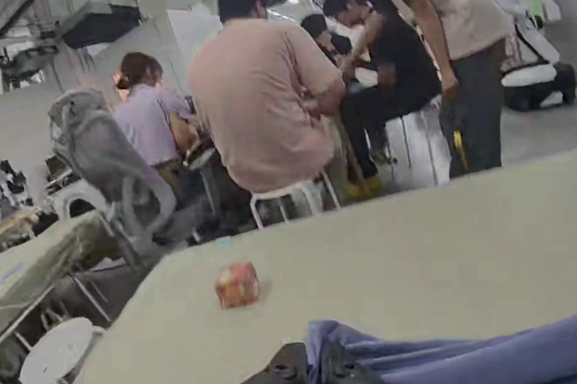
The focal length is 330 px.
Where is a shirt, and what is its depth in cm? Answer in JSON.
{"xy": [252, 76], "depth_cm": 107.5}
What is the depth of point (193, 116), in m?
1.53
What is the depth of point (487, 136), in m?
1.10
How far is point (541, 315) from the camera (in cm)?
37.8
